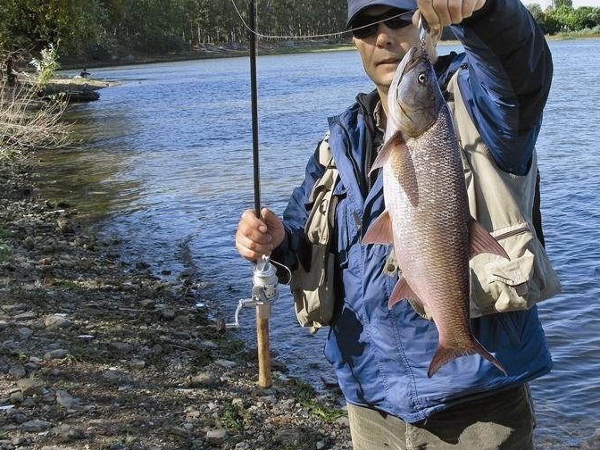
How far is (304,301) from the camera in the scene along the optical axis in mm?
3224

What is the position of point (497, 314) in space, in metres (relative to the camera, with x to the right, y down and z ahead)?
(0.67, 0.31, 2.75)

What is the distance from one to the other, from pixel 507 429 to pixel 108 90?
52591mm

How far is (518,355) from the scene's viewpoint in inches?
109

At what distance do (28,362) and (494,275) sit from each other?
4.57m

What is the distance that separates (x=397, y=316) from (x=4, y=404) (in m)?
3.53

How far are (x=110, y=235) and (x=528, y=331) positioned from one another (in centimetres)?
1147

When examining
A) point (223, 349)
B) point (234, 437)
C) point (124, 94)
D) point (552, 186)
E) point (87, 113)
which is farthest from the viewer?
point (124, 94)

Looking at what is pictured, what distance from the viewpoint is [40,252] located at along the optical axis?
1095cm

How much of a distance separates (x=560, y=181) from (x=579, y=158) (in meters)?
2.89

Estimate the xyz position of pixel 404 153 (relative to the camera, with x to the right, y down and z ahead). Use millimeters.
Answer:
(320, -219, 2461)

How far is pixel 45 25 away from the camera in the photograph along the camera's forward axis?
1026 inches

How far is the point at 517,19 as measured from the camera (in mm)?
2345

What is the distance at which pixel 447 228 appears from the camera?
2479 mm

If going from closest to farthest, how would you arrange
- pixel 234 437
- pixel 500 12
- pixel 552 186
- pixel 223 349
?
1. pixel 500 12
2. pixel 234 437
3. pixel 223 349
4. pixel 552 186

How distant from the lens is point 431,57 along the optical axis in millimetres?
2550

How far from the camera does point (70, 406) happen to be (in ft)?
18.4

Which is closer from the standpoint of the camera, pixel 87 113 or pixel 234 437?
pixel 234 437

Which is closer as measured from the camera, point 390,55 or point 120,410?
point 390,55

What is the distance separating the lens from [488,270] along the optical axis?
2636 mm

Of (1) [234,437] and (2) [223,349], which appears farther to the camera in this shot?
(2) [223,349]

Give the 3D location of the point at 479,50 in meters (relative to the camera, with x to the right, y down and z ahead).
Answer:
(0.54, -0.53, 2.43)

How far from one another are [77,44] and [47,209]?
18190 mm
